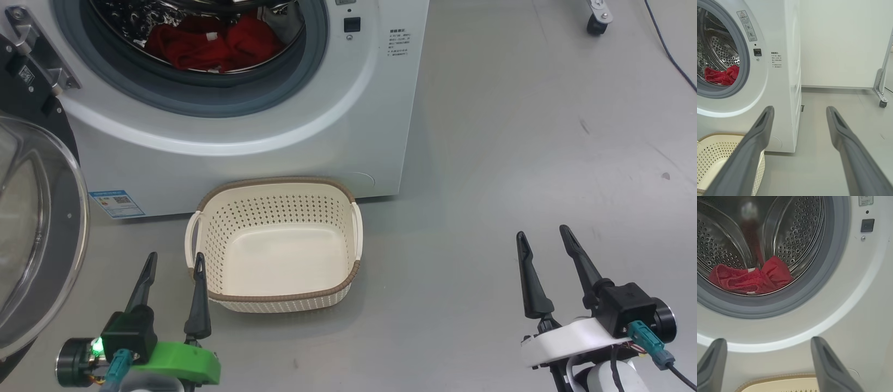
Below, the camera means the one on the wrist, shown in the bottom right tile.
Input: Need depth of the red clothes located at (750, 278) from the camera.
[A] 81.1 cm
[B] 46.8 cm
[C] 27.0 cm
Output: B
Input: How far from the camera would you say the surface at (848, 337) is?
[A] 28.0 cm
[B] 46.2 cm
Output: B
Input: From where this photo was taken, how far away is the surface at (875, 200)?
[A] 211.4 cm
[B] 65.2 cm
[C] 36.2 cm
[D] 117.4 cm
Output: C
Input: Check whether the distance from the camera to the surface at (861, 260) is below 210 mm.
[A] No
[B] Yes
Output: A
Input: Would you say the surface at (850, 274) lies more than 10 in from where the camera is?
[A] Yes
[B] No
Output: A
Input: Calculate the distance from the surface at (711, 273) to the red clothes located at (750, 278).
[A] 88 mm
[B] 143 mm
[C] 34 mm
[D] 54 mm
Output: A
